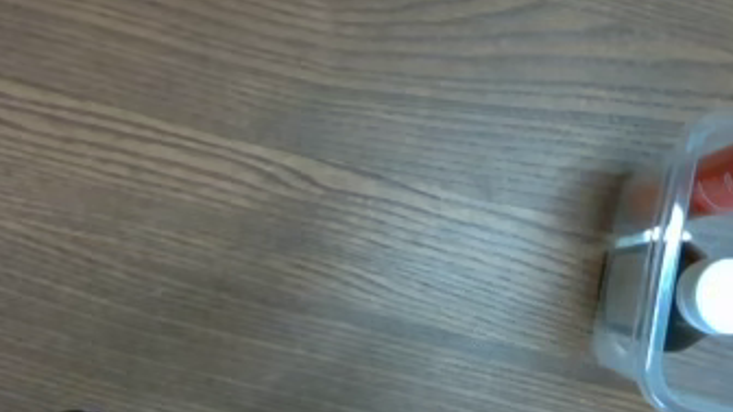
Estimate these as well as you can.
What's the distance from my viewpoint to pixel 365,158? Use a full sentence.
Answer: Relative to the camera, pixel 365,158 sits at a depth of 38.0cm.
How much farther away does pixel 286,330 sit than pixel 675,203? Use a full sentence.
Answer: Taking pixel 675,203 as the reference, pixel 286,330 is farther away by 8.7cm.
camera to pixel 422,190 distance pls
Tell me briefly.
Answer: Judging by eye, pixel 422,190 is 37.9cm from the camera.
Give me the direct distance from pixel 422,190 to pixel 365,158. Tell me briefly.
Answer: Going straight from pixel 422,190 to pixel 365,158 covers 3.5cm.
